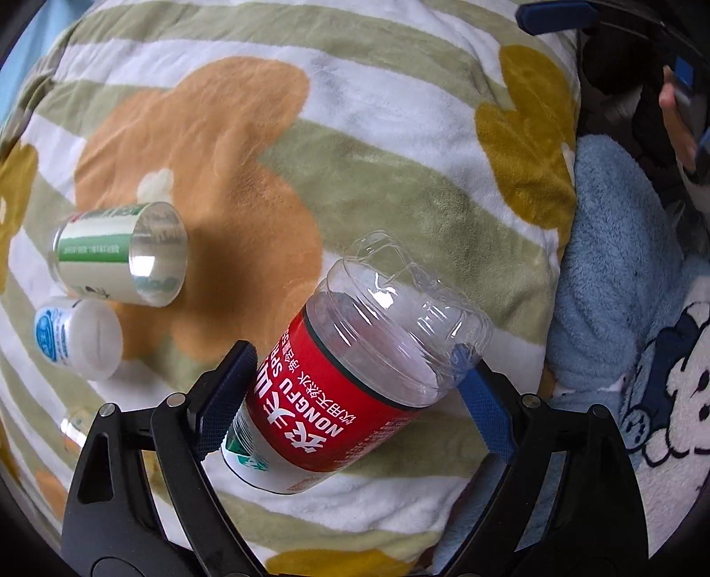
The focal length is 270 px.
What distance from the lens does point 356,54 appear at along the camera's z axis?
166mm

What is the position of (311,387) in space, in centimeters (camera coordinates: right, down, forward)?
(-1.4, 3.7, 8.0)

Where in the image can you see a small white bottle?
(76, 337)

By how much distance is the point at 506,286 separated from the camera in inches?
6.77

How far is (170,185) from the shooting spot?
16.0 cm

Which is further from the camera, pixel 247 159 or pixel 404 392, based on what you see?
pixel 247 159

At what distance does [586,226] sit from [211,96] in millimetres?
373

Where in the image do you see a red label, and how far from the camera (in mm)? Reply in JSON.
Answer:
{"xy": [337, 400], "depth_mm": 78}

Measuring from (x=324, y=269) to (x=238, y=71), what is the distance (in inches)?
7.07

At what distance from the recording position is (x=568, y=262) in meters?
0.228

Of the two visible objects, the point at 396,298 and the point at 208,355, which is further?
the point at 208,355

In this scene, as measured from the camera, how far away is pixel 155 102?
160 millimetres

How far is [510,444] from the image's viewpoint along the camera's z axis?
59mm

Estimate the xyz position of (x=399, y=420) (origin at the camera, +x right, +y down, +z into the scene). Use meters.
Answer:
(0.015, 0.052, 0.084)

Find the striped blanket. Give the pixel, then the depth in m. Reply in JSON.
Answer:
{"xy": [355, 133], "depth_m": 0.163}

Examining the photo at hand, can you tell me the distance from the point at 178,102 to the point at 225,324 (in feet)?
0.612

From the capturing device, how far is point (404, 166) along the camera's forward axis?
0.161 meters

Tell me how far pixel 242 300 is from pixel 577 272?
1.034ft

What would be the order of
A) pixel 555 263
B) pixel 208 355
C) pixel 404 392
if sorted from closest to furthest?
pixel 404 392 → pixel 208 355 → pixel 555 263

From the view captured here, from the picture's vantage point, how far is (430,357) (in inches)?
3.24
